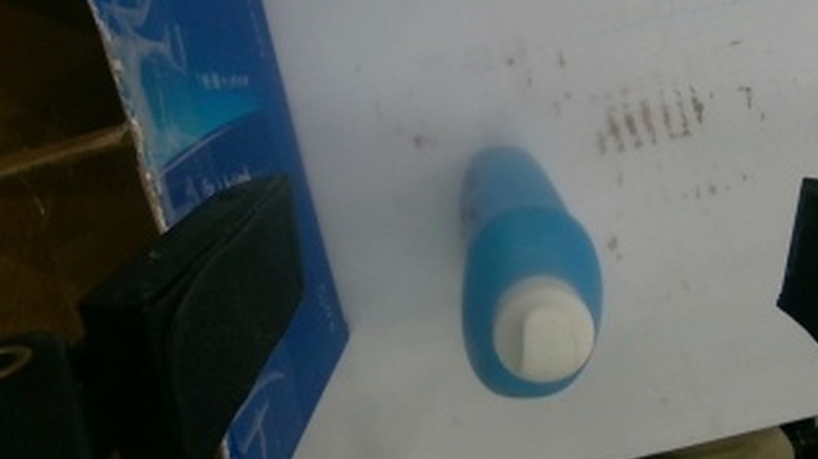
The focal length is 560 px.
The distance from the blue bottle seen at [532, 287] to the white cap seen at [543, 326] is 0.014 metres.
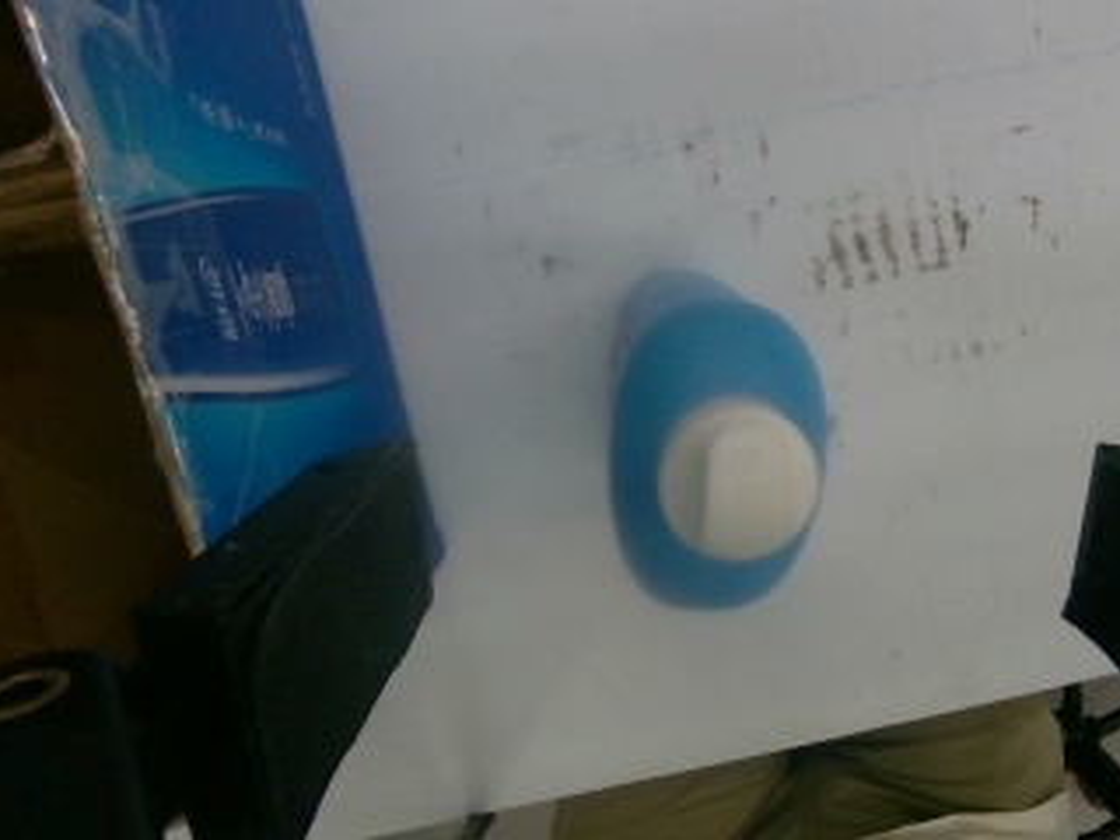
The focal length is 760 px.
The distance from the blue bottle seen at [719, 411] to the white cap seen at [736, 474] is 0.014 metres.
